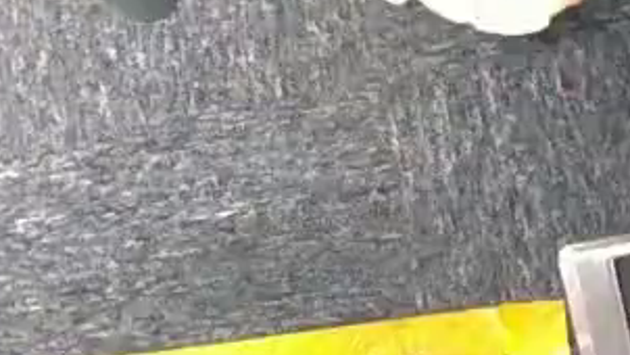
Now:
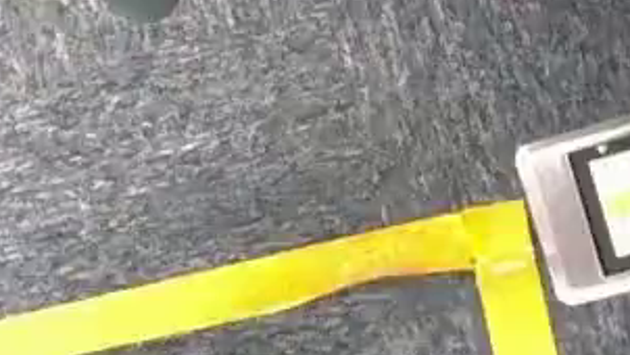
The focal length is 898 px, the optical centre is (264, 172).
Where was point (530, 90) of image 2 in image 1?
[579, 190]
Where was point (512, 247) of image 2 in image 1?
[548, 348]
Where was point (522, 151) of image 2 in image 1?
[566, 251]
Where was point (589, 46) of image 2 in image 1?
out of view
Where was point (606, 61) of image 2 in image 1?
out of view
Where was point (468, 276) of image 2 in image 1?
out of view
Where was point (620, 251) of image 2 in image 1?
out of view
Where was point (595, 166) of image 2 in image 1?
out of view
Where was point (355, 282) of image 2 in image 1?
out of view
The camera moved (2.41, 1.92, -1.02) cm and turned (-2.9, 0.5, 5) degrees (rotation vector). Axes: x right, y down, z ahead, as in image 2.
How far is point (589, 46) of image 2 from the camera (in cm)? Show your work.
Same point in image 1: out of view, so can't triangulate
Estimated depth ≈ 60.8 cm
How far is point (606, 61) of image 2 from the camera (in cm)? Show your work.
Same point in image 1: out of view, so can't triangulate
Estimated depth ≈ 60.5 cm
